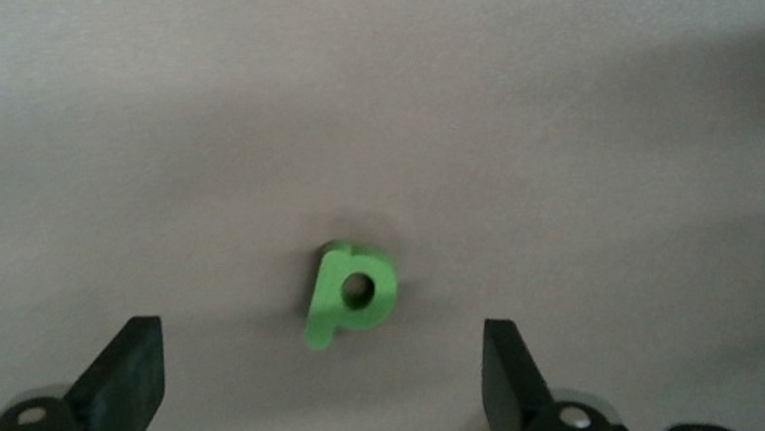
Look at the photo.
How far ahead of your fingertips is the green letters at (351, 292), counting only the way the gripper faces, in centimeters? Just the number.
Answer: 2.7
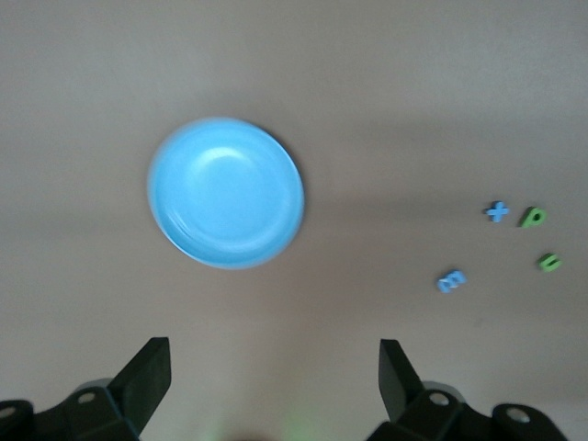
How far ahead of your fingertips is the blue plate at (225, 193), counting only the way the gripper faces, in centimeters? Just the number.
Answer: 33.0
